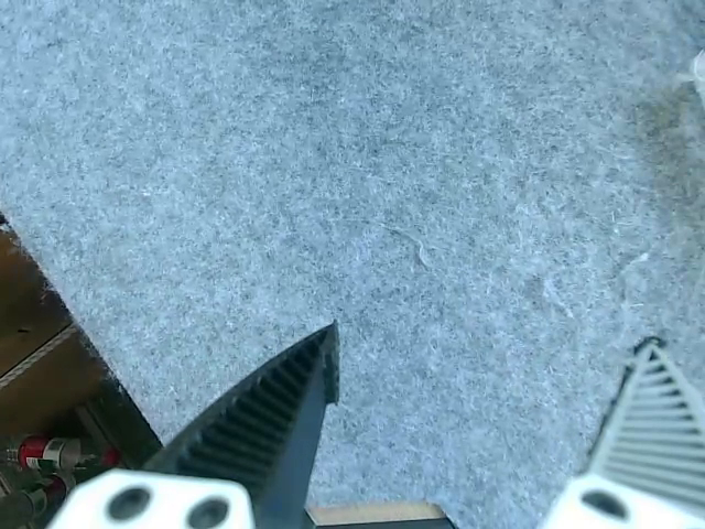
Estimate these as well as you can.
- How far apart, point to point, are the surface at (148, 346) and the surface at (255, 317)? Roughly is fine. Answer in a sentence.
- The real-world distance between the surface at (148, 346) and the surface at (255, 317) is approximately 5cm.
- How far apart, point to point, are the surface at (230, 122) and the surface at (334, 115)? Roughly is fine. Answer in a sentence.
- The real-world distance between the surface at (230, 122) and the surface at (334, 115) is approximately 5cm.
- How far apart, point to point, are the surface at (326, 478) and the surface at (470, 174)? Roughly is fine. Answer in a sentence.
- The real-world distance between the surface at (326, 478) and the surface at (470, 174) is approximately 15cm.
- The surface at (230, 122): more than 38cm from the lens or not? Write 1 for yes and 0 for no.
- 0
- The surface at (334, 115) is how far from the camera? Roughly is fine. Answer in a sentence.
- The surface at (334, 115) lies at roughly 23cm from the camera.
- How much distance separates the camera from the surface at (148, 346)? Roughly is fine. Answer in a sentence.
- In this image, the depth of the surface at (148, 346) is roughly 24cm.
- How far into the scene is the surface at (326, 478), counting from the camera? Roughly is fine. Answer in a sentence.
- From the viewpoint of this photo, the surface at (326, 478) is 22cm away.
